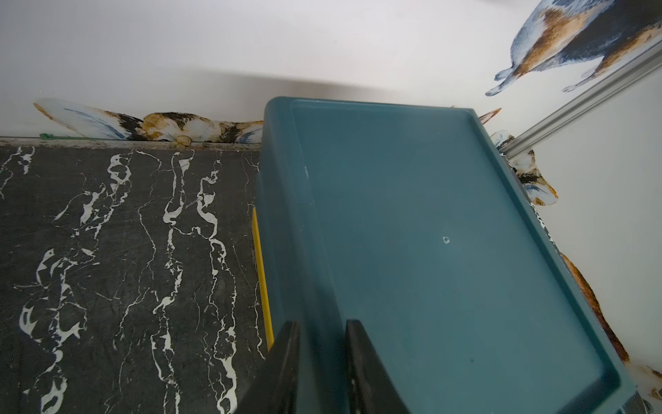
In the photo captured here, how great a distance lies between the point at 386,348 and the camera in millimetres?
106

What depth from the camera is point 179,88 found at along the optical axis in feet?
0.958

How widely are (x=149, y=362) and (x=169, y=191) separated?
184 millimetres

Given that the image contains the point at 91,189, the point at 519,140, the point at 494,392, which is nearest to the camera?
the point at 494,392

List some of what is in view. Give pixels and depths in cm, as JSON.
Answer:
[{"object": "cabinet", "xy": [429, 250], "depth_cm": 13.3}]

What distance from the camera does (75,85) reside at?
0.859 feet

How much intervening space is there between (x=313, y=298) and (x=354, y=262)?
0.030 meters

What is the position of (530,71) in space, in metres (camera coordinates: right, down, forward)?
(0.365, -0.215, 0.407)

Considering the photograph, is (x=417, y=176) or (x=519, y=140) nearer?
(x=417, y=176)

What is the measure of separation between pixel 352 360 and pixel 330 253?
4.6 cm

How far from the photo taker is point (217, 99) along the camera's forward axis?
31.7 cm

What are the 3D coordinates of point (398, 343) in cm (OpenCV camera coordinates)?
(3.5, 6.1, 10.7)

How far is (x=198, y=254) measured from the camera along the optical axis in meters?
0.291

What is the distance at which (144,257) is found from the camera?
10.71 inches

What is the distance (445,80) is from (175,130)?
0.425 m

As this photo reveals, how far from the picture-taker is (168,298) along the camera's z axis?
0.265 meters

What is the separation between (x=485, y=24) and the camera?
30.1cm

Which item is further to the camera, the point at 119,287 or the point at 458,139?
the point at 119,287
